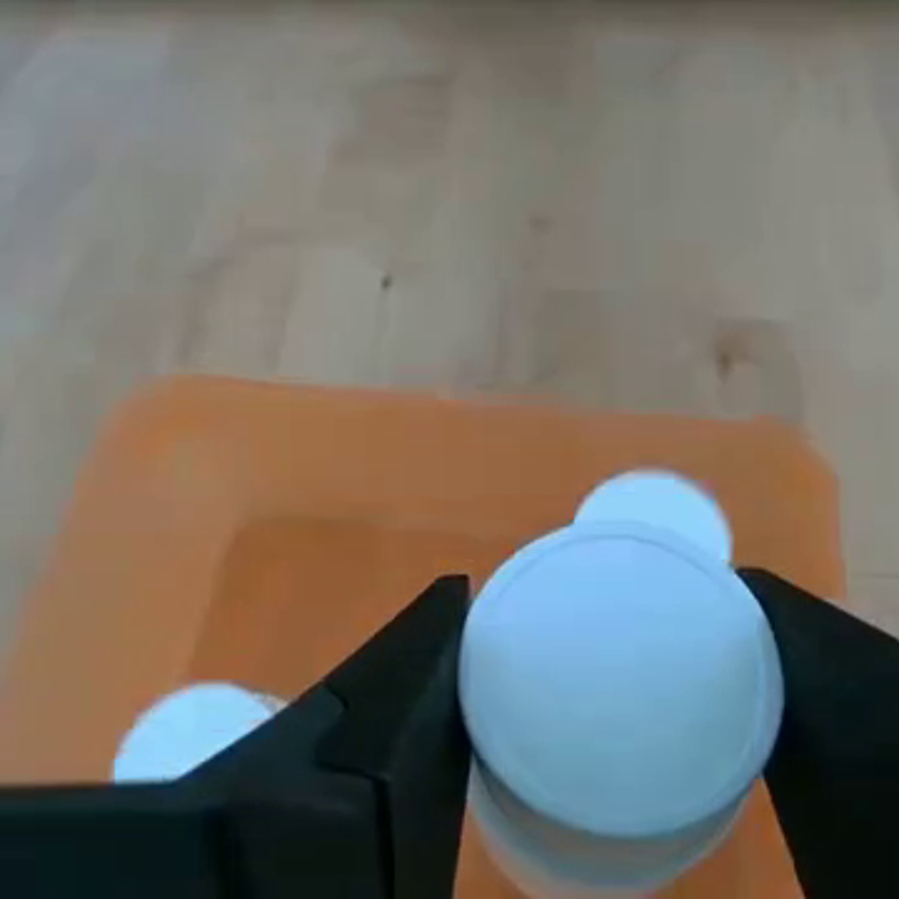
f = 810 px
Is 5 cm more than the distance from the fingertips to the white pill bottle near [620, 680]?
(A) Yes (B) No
A

